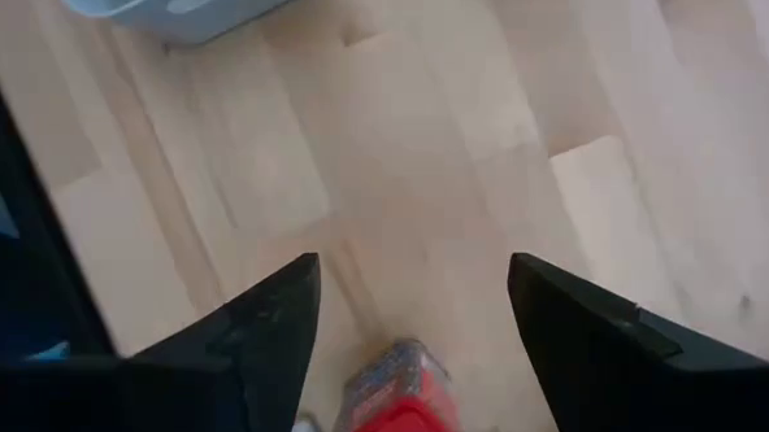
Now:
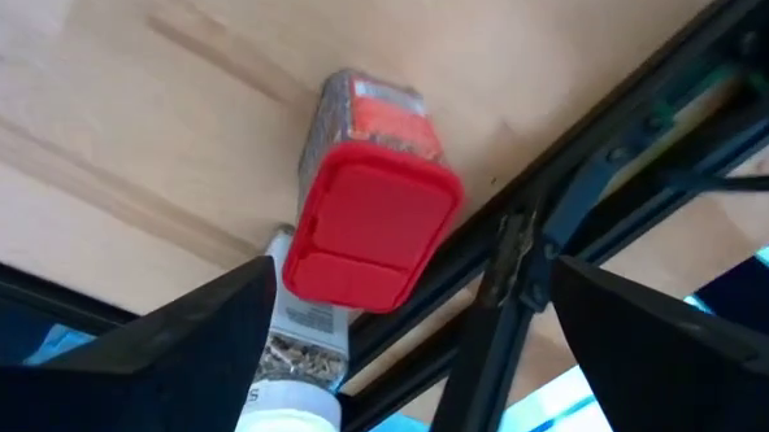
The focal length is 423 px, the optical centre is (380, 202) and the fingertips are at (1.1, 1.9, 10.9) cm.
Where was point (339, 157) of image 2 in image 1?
[408, 406]
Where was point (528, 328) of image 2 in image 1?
out of view
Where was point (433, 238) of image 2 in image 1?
out of view
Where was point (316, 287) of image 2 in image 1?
out of view
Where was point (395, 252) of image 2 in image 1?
out of view
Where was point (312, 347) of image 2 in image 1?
out of view
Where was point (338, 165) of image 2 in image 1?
[404, 409]
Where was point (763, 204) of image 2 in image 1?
out of view
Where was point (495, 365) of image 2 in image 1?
out of view
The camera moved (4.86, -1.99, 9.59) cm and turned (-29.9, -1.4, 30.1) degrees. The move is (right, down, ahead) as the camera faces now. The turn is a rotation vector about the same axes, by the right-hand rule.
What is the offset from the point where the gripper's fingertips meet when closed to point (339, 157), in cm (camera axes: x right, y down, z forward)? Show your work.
In image 1: (408, 406)
Lens distortion: small
Corrected for the turn = (408, 406) rotated by (29.9, 1.4, -30.1) degrees = (451, 141)
Parallax in x = 451 - 339 = 112 px
Pixels from centre = 451 - 380 = 71 px
Depth = (focal length * move right - pixels from centre * move ahead) / parallax = (423 * 4.86 - 71 * 9.59) / 112 = (2055.78 - 680.89) / 112 = 1374.89 / 112 = 12.3 cm
Right of the camera = (x - centre x) * depth / focal length = (339 - 380) * 12.3 / 423 = -1.2 cm
Down from the camera = (y - centre y) * depth / focal length = (157 - 202) * 12.3 / 423 = -1.3 cm
From the fingertips = (right, down, depth) - fingertips = (-1.2, -1.3, 12.3) - (1.1, 1.9, 10.9) = (-2.3, -3.2, 1.4) cm
Between the fingers? no
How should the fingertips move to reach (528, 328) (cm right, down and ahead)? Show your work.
In image 1: out of view, so can't triangulate
Estimated depth ≈ 19.8 cm
Right of the camera = (x - centre x) * depth / focal length = (528 - 380) * 19.8 / 423 = 6.9 cm
Down from the camera = (y - centre y) * depth / focal length = (328 - 202) * 19.8 / 423 = 5.9 cm
From the fingertips = (right, down, depth) - fingertips = (6.9, 5.9, 19.8) - (1.1, 1.9, 10.9) = (5.8, 4.0, 8.9) cm
Between the fingers? no
